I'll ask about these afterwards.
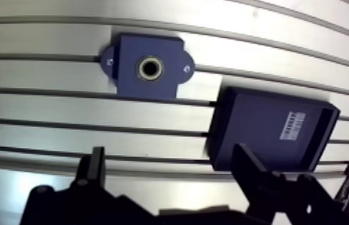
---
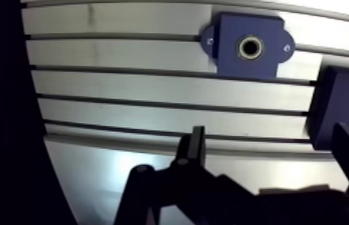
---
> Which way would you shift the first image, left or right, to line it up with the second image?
Right.
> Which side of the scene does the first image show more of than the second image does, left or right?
Right.
